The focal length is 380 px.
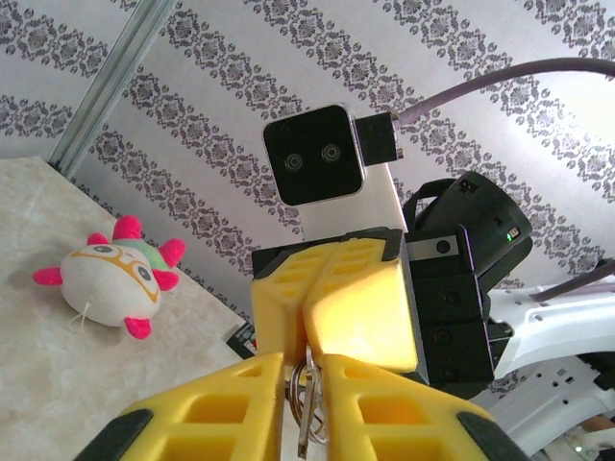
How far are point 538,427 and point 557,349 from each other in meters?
0.136

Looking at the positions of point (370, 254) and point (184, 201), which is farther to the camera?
point (184, 201)

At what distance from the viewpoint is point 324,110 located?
0.168 m

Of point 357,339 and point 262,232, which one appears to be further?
point 262,232

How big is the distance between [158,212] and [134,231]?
7.61 inches

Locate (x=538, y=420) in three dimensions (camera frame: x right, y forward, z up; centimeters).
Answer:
(24.9, 39.2, -19.6)

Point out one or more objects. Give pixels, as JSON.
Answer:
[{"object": "key", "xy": [306, 427]}]

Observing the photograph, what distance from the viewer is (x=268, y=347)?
0.114m

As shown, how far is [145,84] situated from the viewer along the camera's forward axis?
71.0 centimetres

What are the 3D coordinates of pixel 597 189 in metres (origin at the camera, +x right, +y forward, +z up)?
(0.522, 0.658, 0.077)

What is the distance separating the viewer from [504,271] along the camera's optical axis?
0.256 metres

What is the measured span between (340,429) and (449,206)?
0.661ft

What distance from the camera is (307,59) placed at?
66.6 cm

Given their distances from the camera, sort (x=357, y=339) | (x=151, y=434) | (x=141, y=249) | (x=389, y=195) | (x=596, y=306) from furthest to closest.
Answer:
(x=141, y=249), (x=596, y=306), (x=389, y=195), (x=357, y=339), (x=151, y=434)

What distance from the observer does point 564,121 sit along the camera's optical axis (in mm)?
641

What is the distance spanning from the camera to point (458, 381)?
157 mm

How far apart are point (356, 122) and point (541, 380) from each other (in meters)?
0.392

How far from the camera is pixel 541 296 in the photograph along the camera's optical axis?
318 millimetres
